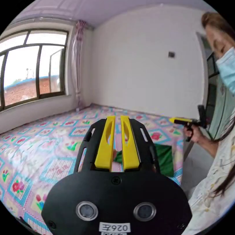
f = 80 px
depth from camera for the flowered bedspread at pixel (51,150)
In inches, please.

The flowered bedspread at pixel (51,150) appears at a camera distance of 21.2 in.

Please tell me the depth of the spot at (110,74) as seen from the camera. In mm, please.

From the viewpoint of this photo, the spot at (110,74) is 1472 mm away.

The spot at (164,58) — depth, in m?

The distance from the camera to the spot at (164,58) is 0.875 m.

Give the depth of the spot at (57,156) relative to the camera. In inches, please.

The camera is separated from the spot at (57,156) by 19.5 in.

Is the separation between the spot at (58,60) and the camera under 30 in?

No

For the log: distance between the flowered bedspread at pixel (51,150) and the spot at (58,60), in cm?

Taking depth into account, the flowered bedspread at pixel (51,150) and the spot at (58,60) are 187.8 cm apart.

